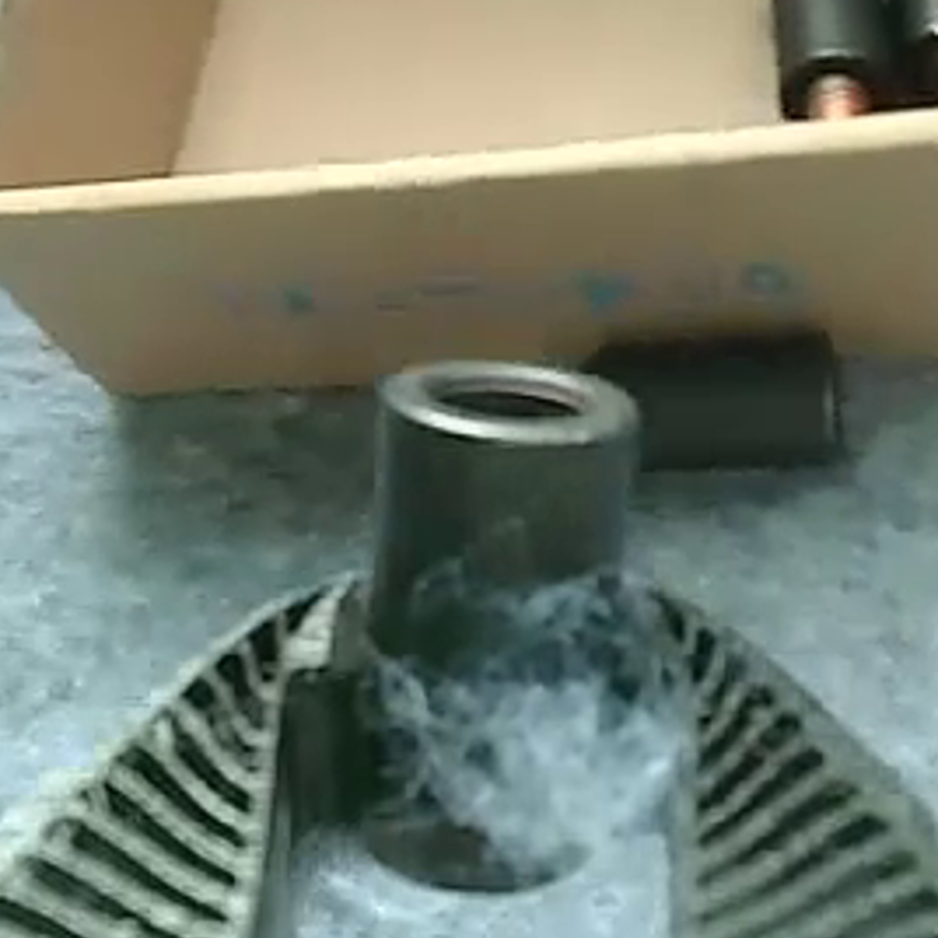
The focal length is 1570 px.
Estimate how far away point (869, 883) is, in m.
0.092
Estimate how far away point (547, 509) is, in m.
0.101
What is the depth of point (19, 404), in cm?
26.6
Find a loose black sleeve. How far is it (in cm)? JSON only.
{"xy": [719, 397], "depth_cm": 21.6}
